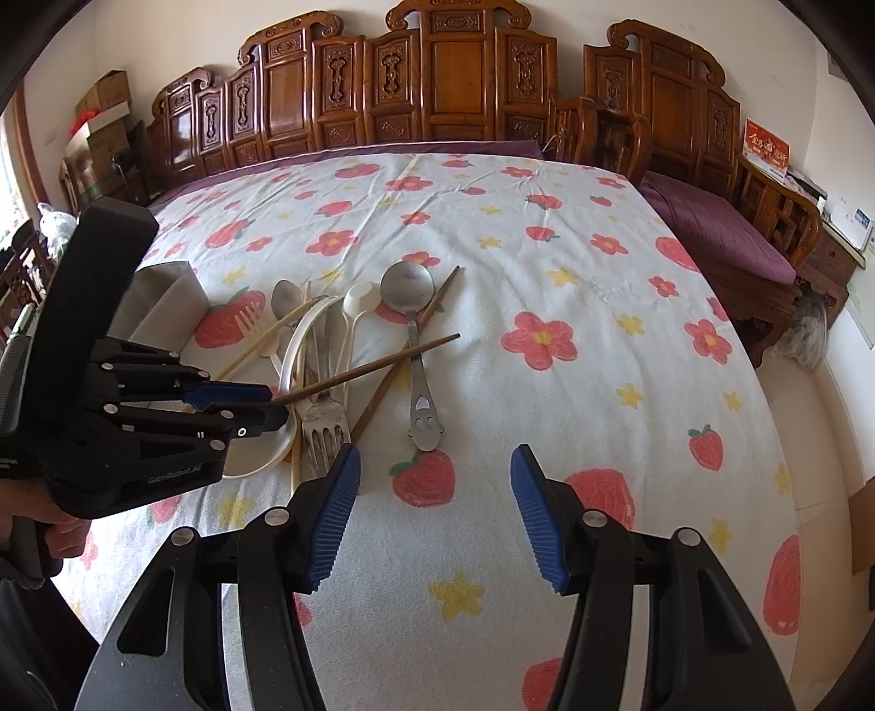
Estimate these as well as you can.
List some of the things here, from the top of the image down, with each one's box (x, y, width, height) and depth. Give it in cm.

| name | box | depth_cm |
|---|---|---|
| metal spoon | [380, 262, 64, 189] | 26.2 |
| metal spoon | [271, 279, 34, 75] | 26.2 |
| white ladle | [332, 282, 50, 125] | 24.3 |
| white plastic fork | [235, 306, 47, 69] | 26.2 |
| metal fork | [302, 312, 49, 165] | 17.8 |

